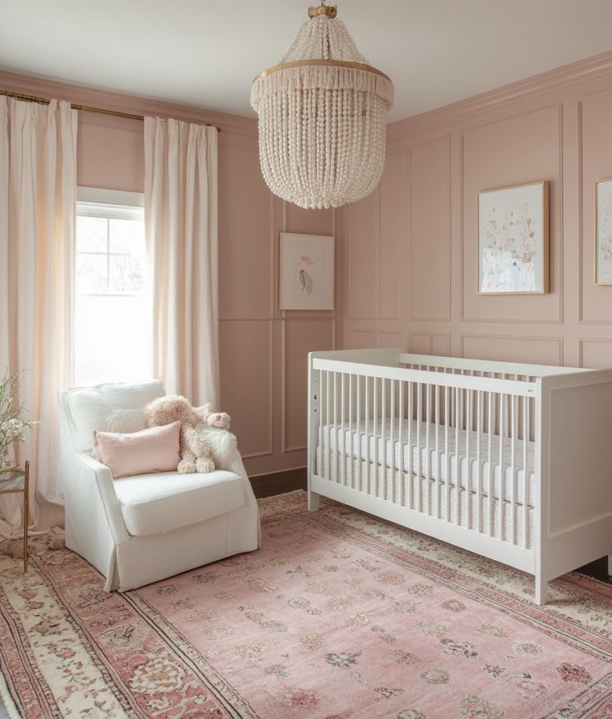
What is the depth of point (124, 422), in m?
3.244
